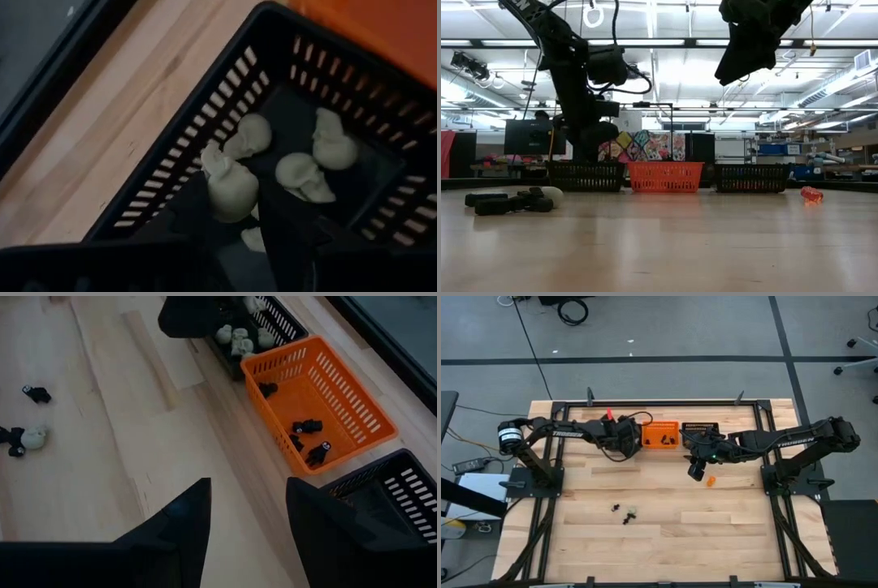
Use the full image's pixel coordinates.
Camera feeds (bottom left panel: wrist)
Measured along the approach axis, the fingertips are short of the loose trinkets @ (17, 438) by 19.8 cm.
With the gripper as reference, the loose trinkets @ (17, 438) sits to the left.
